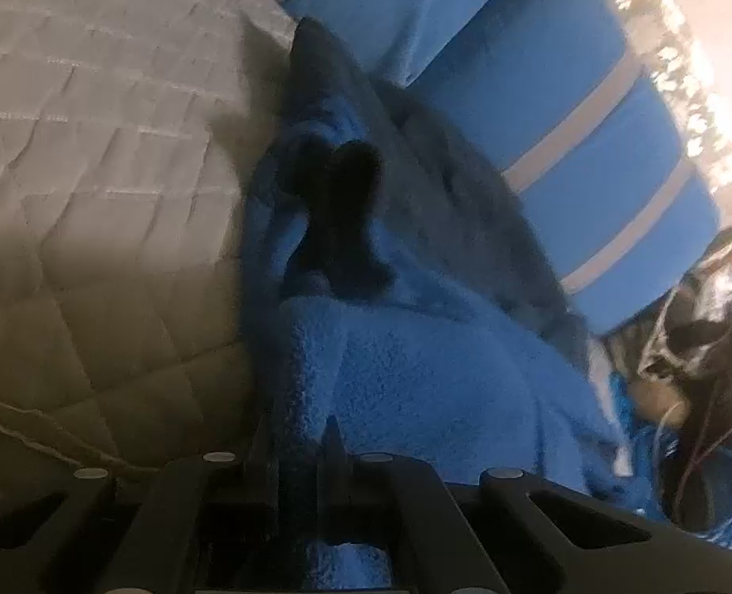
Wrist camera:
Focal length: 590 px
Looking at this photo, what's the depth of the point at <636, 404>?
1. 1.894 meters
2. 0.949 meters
2.
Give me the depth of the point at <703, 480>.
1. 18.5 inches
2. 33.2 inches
2.
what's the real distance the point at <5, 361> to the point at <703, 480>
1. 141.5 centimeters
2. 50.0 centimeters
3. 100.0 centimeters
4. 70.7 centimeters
3.
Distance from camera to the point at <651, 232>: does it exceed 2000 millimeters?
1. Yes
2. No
2.
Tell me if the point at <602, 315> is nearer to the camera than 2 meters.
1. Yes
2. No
1.
